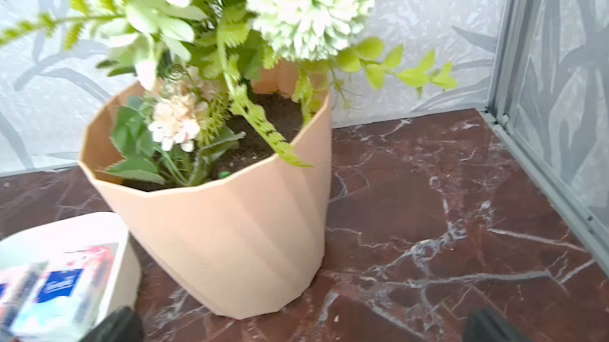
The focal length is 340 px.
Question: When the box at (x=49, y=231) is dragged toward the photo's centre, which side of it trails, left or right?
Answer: left

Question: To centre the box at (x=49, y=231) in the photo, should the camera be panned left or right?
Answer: left

